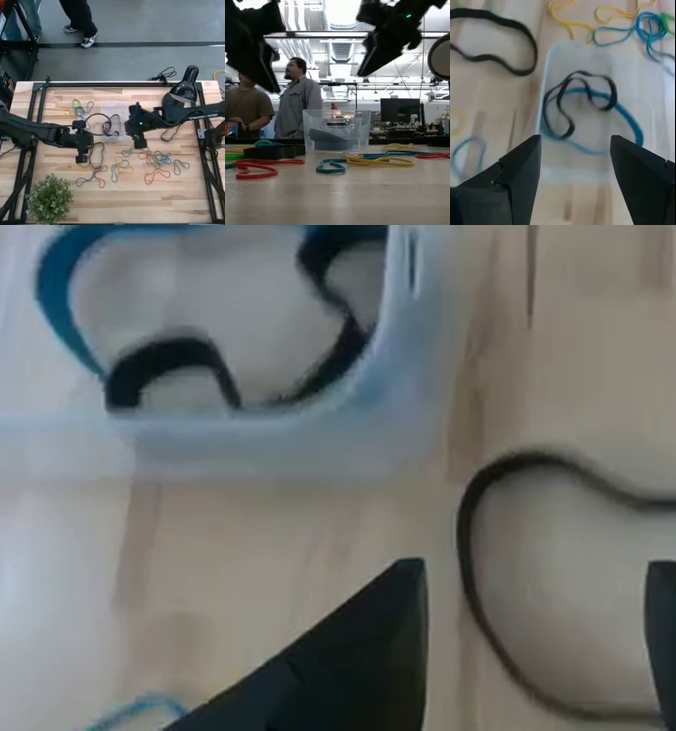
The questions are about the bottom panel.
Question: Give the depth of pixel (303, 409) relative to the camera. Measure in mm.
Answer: 249 millimeters

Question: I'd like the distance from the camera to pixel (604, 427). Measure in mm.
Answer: 215 millimeters

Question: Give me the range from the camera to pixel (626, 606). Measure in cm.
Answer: 20.0 centimeters

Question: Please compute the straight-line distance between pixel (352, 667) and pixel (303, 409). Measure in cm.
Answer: 18.1 centimeters

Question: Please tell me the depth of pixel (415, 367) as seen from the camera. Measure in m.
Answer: 0.241 meters

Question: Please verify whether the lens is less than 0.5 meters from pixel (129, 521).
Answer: yes

